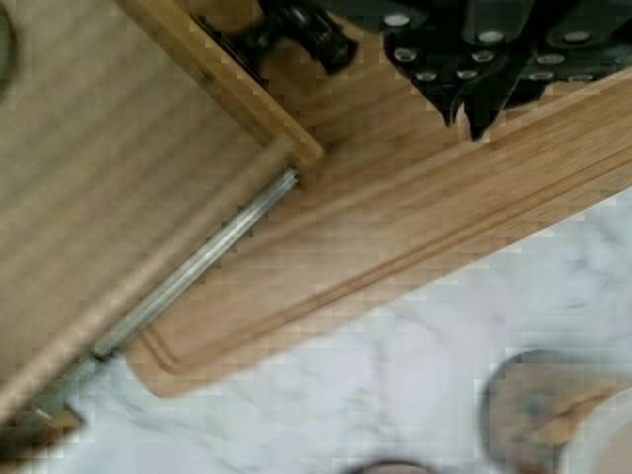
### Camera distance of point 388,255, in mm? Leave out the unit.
396

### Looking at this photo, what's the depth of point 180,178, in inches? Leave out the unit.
14.9

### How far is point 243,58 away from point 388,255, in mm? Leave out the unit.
156

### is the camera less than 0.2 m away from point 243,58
no

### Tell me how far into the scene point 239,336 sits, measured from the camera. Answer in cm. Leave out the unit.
39.0

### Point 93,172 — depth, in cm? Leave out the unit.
37.8

